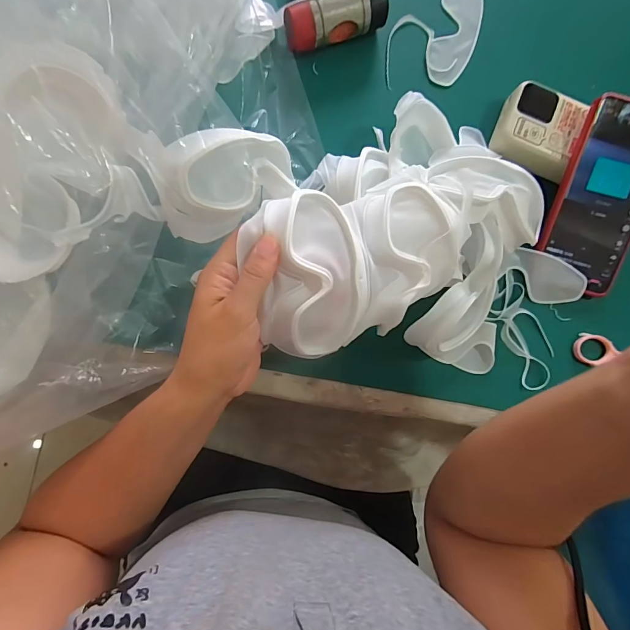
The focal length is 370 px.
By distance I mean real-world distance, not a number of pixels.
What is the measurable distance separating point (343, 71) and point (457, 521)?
43.2 cm

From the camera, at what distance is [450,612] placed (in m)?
0.239

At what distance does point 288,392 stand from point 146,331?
0.135 metres

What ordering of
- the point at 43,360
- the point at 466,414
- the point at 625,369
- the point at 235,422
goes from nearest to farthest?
1. the point at 625,369
2. the point at 43,360
3. the point at 466,414
4. the point at 235,422

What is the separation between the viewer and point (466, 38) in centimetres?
39.1

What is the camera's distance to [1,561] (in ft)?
0.815

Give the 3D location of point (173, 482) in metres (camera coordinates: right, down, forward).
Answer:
(-0.122, 0.143, 0.308)

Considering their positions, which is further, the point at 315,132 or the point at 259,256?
the point at 315,132

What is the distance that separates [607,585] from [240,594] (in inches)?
42.05

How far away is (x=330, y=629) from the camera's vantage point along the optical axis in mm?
206

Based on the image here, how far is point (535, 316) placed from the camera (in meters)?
0.365

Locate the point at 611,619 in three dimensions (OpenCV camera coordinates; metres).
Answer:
(0.658, 0.679, 0.849)

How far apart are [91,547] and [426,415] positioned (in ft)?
0.977

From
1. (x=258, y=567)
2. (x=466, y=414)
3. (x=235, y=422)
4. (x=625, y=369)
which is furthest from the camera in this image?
(x=235, y=422)

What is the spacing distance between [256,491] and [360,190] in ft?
1.126

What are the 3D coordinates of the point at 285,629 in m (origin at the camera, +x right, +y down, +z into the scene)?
(-0.017, 0.170, 0.197)

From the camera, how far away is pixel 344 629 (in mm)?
208

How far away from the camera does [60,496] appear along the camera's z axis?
278 millimetres

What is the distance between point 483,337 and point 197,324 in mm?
258

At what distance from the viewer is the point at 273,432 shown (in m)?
0.436

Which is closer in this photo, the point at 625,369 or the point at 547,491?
the point at 625,369

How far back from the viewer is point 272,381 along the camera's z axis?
13.02 inches
